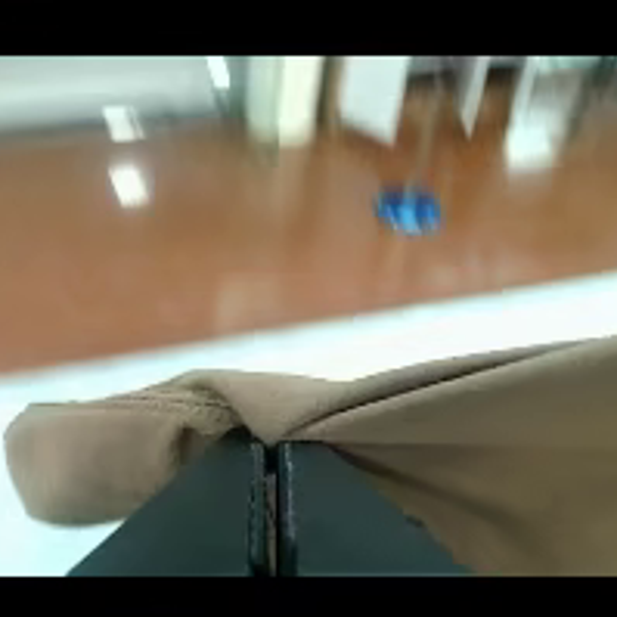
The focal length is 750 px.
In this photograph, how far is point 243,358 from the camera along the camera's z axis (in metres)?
0.843

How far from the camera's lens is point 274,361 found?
0.845 metres

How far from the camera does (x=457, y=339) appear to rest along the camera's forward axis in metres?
0.907

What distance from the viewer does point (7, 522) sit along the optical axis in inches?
25.68

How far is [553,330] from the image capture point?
0.940 m
